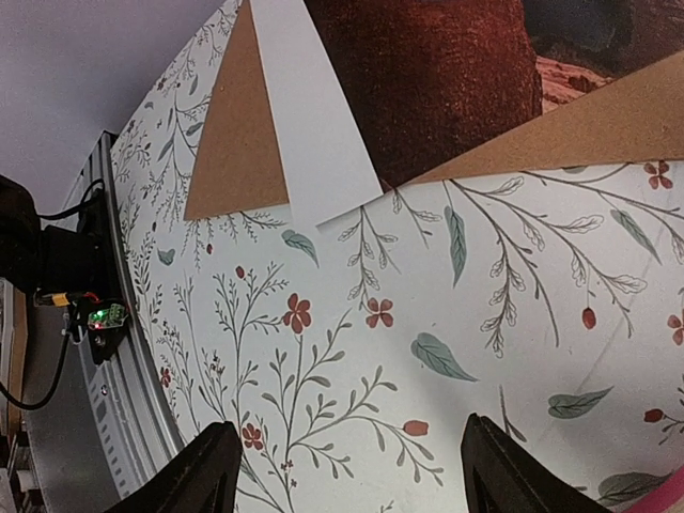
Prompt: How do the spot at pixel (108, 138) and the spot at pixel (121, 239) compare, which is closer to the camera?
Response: the spot at pixel (121, 239)

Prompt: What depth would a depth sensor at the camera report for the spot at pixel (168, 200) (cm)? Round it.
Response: 27 centimetres

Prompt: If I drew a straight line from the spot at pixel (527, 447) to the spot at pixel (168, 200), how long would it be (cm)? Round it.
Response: 29 centimetres

